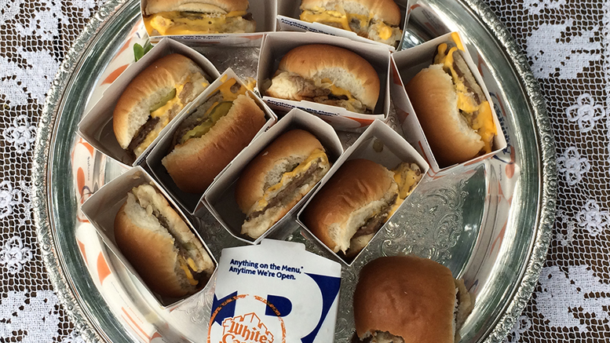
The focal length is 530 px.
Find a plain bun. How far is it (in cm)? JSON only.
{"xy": [334, 70], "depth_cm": 31.3}
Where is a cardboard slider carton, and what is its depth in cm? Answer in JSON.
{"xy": [374, 151], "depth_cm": 34.0}
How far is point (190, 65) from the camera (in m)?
0.315
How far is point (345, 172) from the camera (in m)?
0.312
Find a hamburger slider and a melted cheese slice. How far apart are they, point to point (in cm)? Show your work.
Hamburger slider: pixel (452, 109), depth ≈ 31.1 cm
Melted cheese slice: pixel (469, 100), depth ≈ 30.9 cm
Gap in the image plane ≈ 1.0 cm
Depth gap = 31.1 - 30.9 = 0.2 cm
Straight-line distance = √(gap in the image plane² + depth gap²) = √(1.0² + 0.2²) = 1.0 cm
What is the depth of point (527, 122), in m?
0.349
